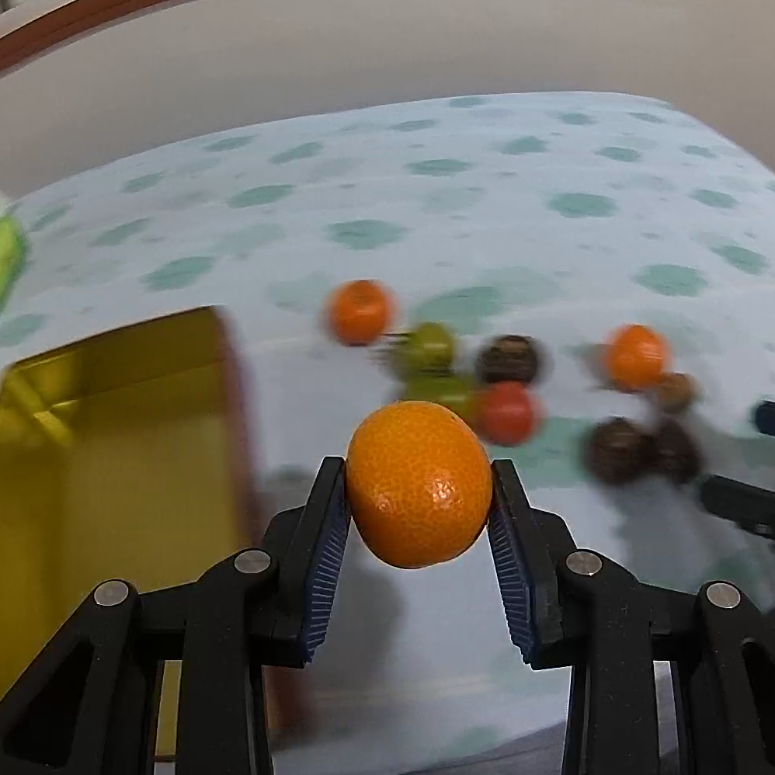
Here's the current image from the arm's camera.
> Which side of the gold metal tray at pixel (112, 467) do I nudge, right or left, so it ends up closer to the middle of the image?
left
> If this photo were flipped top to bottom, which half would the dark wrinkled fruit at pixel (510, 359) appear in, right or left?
right
